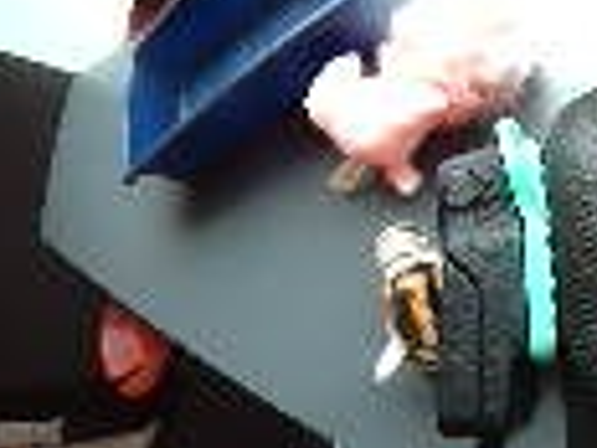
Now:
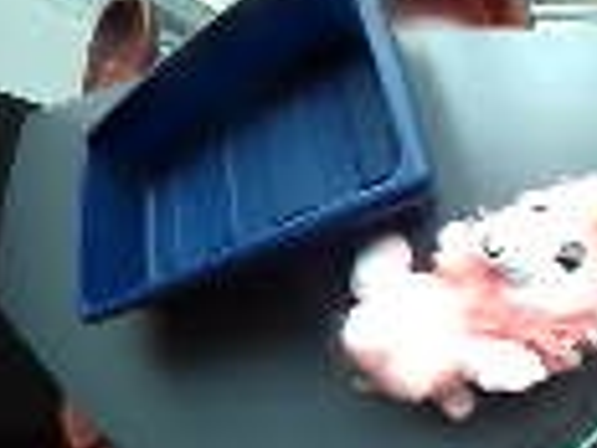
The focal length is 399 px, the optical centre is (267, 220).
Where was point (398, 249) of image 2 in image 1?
[353, 62]
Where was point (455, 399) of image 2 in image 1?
[404, 174]
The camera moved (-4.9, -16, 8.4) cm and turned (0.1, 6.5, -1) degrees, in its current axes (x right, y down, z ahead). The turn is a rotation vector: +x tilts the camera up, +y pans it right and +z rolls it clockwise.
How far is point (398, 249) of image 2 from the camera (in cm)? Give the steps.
Same point in image 1: (353, 62)
Lens distortion: too large to triangulate
Depth: about 28.1 cm
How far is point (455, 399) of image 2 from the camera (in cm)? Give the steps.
Same point in image 1: (404, 174)
Lens distortion: too large to triangulate
Depth: about 23.1 cm
